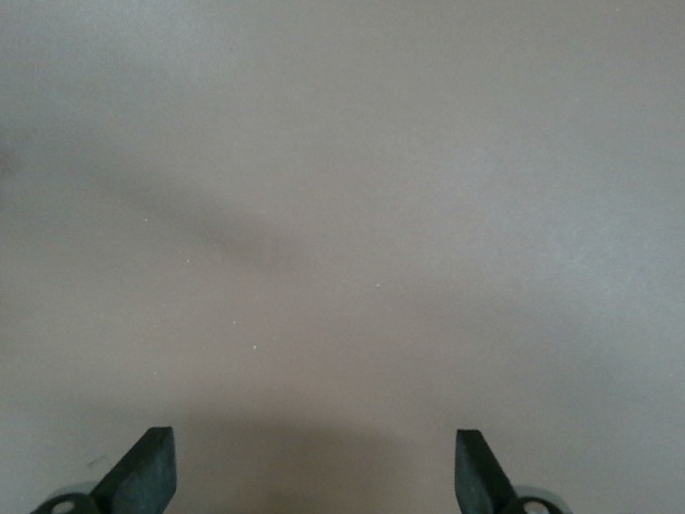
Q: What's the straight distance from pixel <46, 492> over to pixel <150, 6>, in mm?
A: approximately 403 millimeters
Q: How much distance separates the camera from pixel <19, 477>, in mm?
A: approximately 401 millimeters
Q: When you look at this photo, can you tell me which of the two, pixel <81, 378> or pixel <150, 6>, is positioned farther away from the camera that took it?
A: pixel <81, 378>
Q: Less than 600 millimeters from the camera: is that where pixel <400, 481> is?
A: yep
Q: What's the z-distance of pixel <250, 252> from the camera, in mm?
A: approximately 363 millimeters
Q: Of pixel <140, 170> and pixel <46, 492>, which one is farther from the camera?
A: pixel <46, 492>
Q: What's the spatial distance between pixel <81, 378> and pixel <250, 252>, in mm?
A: approximately 176 millimeters
